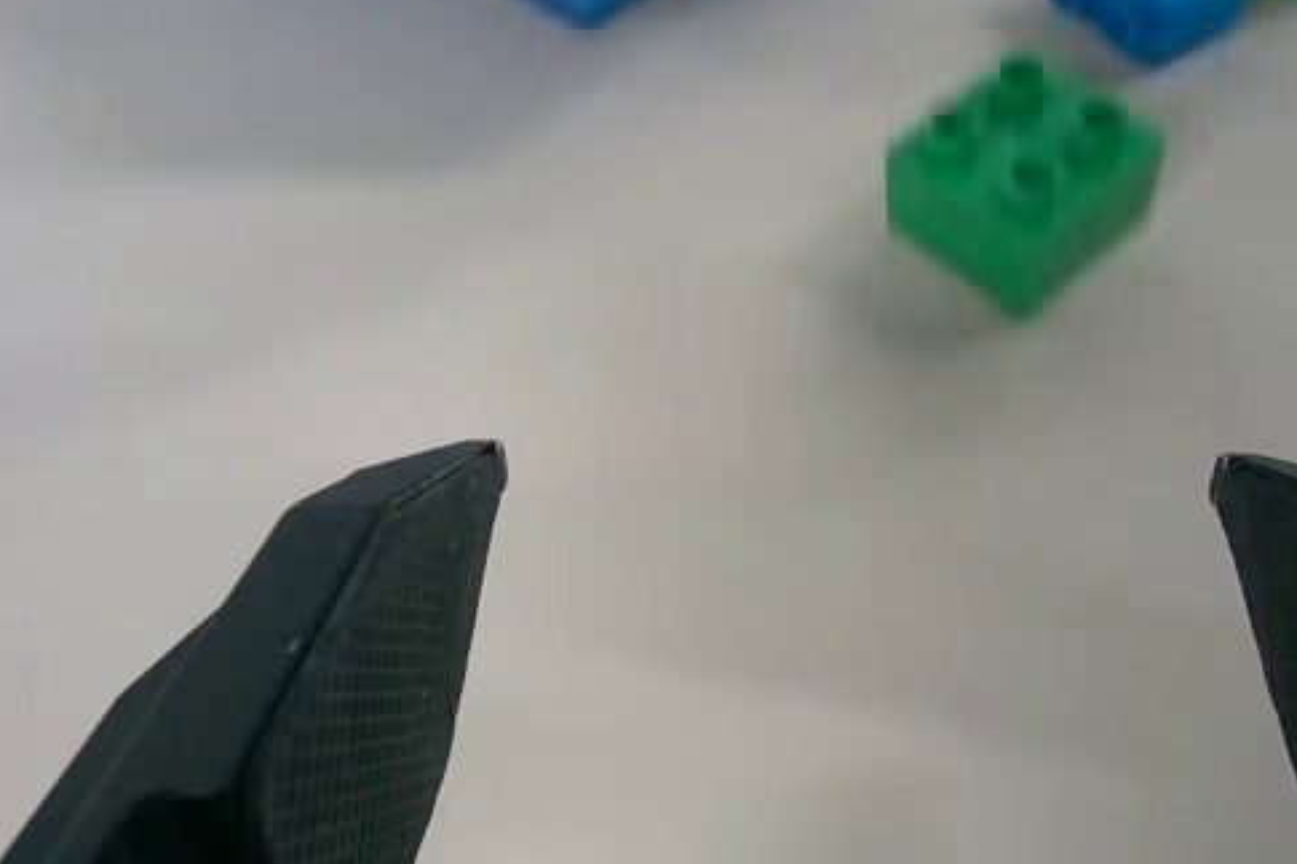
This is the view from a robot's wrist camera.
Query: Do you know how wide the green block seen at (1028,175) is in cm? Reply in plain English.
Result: Maybe 3.7cm.
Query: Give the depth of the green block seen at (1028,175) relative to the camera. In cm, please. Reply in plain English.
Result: About 16.2cm.
